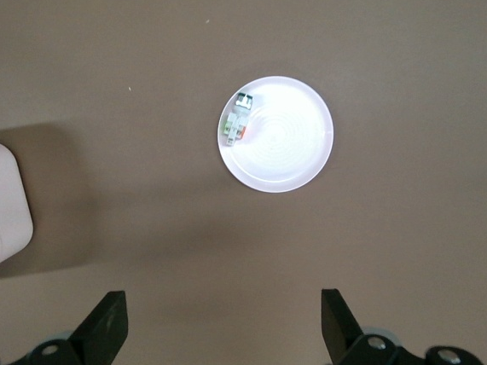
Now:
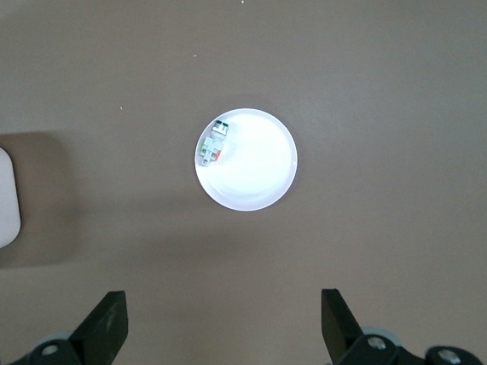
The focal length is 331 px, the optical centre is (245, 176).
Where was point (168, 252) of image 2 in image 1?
[196, 245]
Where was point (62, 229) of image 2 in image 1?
[79, 229]
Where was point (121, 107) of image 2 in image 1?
[130, 88]
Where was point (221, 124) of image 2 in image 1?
[244, 96]
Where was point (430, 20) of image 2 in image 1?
out of view
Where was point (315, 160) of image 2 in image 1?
[352, 129]
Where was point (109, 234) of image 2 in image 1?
[130, 230]
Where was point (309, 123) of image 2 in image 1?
[343, 87]
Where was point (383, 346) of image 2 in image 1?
on the gripper
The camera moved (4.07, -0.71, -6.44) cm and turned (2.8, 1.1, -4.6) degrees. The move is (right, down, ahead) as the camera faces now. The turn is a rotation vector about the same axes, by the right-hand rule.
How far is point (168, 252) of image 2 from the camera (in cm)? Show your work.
Match in image 1: (196, 245)
Lens distortion: small
With the camera's turn undone = (196, 245) rotated by (-2.8, -1.1, 4.6) degrees = (183, 258)
Shift in x = 183 - 168 = 15 px
Pixels from centre = 183 - 245 = -62 px
Depth = (focal length * move right - pixels from centre * move ahead) / shift = (331 * 4.07 - (-62) * (-6.44)) / 15 = (1347.17 - 399.28) / 15 = 947.89 / 15 = 63.2 cm
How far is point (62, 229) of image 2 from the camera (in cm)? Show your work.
Match in image 1: (79, 229)
Lens distortion: small
With the camera's turn undone = (79, 229) rotated by (-2.8, -1.1, 4.6) degrees = (65, 232)
Shift in x = 65 - 62 = 3 px, too small to triangulate
Estimated depth ≈ 63.3 cm
